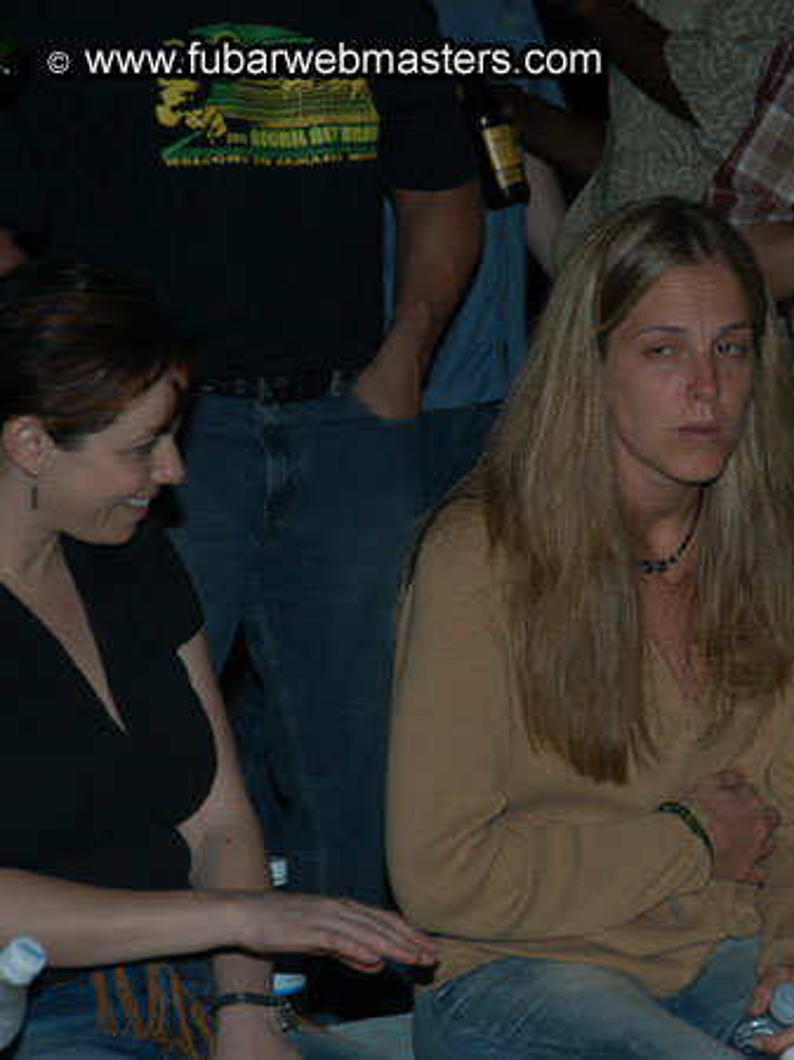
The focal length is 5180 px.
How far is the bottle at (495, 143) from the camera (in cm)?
725.0
